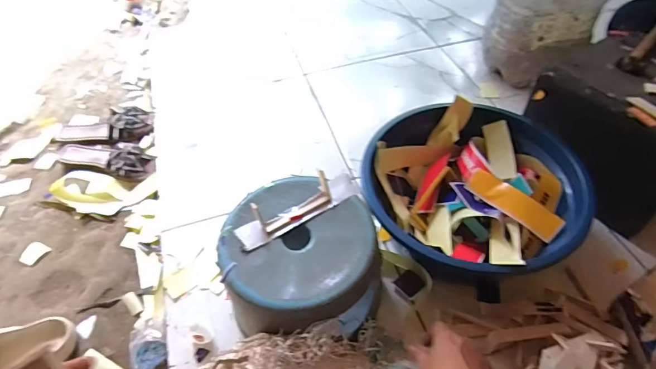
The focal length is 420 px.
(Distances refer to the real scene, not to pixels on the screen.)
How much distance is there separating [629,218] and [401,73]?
611 millimetres

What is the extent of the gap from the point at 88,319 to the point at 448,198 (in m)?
0.714

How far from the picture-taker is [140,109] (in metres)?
1.139

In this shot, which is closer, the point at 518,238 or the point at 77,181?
the point at 518,238

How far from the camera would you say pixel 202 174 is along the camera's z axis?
0.996 m

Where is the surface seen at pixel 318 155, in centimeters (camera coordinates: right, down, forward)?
(-2.0, -6.4, 91.5)

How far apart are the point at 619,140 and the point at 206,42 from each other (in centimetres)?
105.9

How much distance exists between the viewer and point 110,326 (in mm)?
799

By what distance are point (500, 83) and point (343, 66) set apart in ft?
1.311

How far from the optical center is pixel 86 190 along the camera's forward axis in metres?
1.010

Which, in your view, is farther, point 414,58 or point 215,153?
point 414,58

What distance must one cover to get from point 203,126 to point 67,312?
0.481 m

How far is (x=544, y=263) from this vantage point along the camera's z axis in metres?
0.562

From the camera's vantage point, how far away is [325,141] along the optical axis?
3.055 ft

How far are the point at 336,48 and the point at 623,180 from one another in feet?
2.497

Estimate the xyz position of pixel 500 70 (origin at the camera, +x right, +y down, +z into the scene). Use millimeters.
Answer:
(411, -273, 1001)

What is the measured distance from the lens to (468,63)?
1.103 metres

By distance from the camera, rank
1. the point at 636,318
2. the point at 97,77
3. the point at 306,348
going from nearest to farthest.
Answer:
the point at 306,348 < the point at 636,318 < the point at 97,77

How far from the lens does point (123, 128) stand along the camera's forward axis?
42.93 inches

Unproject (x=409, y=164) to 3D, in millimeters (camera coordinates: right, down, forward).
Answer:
(154, -37, 791)

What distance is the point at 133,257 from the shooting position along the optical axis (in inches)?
35.26

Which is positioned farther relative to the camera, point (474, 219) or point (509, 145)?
point (509, 145)

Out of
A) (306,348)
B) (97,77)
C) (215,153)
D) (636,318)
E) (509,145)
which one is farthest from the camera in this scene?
(97,77)
